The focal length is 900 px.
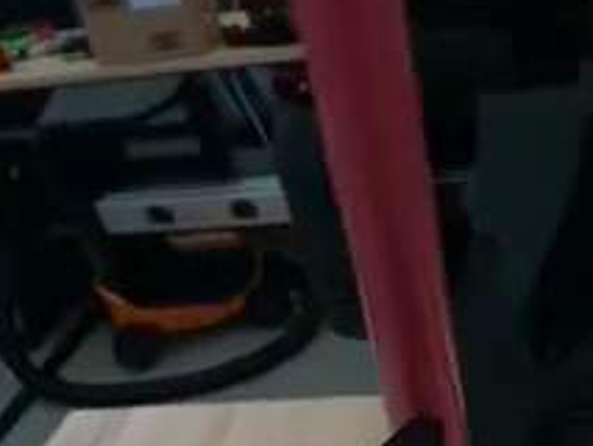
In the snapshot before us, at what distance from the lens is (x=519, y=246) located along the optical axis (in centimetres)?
15.5

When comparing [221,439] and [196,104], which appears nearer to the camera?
[196,104]

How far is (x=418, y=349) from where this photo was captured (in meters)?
0.103

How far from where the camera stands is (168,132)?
0.721ft

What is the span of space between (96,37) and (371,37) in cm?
259.5

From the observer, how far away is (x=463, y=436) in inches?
4.56

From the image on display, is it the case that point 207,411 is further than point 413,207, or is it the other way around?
point 207,411

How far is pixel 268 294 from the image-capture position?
8.663 feet

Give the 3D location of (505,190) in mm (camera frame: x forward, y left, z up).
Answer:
(162, -38, 6)

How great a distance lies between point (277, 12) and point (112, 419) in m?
2.071

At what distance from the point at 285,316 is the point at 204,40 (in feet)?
2.569

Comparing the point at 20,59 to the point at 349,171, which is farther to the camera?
the point at 20,59

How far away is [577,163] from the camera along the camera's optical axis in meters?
0.159

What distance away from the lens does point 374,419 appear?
25.75 inches

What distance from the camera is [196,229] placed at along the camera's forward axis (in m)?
0.229

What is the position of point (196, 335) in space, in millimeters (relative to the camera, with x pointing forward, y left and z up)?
(2609, 276, -323)

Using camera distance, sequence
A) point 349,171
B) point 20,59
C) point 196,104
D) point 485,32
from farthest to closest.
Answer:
point 20,59 → point 196,104 → point 485,32 → point 349,171

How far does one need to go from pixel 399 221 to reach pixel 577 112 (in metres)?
0.079

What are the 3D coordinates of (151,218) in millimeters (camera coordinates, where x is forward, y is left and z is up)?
(220, 33, 1)

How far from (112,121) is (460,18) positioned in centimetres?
8.2

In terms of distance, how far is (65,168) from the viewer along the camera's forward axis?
0.711ft

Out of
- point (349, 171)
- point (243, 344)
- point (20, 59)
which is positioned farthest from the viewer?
point (20, 59)

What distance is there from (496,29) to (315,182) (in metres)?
0.049
